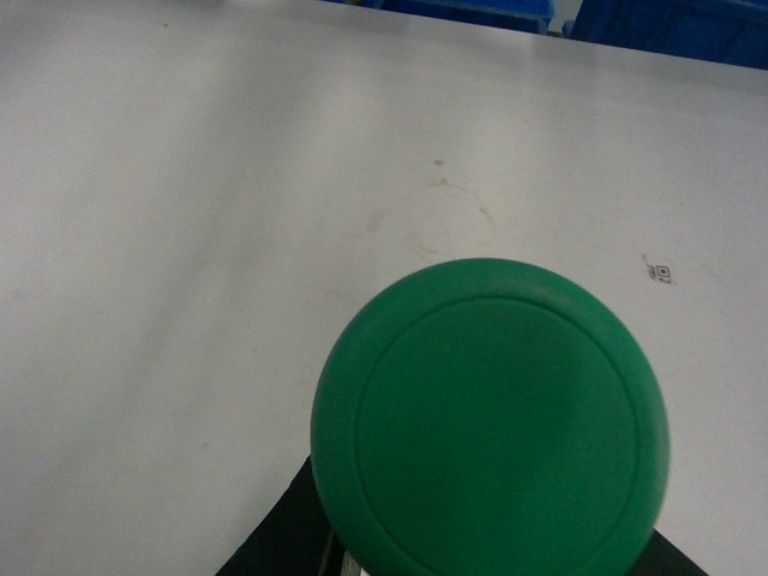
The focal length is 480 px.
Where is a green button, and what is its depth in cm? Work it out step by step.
Pixel: (489, 423)
Opposite edges: (312, 417), (664, 417)
Size in pixels = 664 - 312 = 352 px
Physical size ≈ 4.6 cm
Distance = focal length × physical size / size in pixels = 480 × 4.6 / 352 = 6.3 cm
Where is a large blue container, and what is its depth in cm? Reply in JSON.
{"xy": [718, 30], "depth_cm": 61.3}
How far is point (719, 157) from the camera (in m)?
0.356
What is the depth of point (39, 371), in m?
0.240
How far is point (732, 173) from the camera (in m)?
0.349
